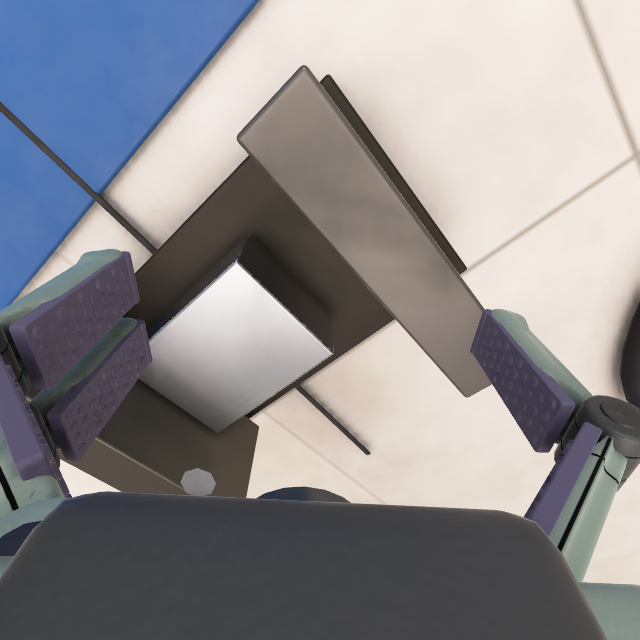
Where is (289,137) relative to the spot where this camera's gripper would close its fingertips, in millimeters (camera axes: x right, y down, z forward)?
(-8, -66, 0)

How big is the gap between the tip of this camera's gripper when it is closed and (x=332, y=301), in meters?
0.15

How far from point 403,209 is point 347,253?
0.03m

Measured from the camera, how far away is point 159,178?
0.30m

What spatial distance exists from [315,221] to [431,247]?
0.164ft

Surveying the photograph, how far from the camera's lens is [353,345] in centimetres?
30.5

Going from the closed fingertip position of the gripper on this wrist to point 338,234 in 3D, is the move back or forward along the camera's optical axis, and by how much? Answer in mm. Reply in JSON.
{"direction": "forward", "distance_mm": 19}

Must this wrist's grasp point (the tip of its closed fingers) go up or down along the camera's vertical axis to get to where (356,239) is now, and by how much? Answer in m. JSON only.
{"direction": "up", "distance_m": 0.033}

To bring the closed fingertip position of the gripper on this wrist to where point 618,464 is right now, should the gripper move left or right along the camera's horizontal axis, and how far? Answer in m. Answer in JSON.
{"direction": "right", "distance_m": 0.067}

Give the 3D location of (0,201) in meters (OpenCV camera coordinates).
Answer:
(-0.260, -0.096, 0.298)

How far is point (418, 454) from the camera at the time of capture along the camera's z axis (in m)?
0.47

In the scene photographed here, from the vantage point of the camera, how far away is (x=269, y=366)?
25.3cm

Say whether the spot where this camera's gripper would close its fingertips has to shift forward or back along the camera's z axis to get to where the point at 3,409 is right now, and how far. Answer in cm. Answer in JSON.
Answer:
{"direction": "back", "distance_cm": 7.4}

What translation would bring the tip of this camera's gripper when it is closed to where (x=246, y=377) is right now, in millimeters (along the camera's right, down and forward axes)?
(-49, 41, 125)

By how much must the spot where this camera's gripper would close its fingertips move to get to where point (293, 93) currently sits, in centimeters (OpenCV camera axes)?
(-0.6, -7.8, -0.7)

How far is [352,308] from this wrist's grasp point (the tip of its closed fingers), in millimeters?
157

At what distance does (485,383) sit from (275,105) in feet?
0.54

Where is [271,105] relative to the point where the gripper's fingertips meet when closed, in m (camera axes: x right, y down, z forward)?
(-0.014, -0.075, -0.005)

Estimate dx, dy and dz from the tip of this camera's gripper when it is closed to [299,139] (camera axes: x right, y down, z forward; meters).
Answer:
(-0.004, -0.066, 0.000)

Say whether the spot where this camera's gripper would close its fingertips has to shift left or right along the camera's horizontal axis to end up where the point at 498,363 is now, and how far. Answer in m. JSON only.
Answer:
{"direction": "right", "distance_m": 0.061}
